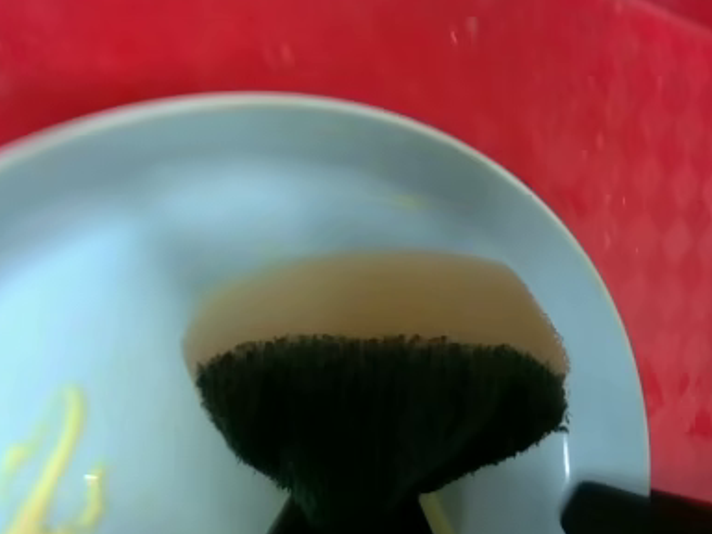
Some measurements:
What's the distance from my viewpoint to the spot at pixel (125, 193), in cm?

10.8 cm

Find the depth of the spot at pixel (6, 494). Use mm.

108 mm

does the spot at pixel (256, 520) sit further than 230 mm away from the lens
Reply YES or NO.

NO

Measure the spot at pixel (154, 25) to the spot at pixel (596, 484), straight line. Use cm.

14.9 cm

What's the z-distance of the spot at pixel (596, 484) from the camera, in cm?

15.5 cm

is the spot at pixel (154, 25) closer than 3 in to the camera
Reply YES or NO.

NO

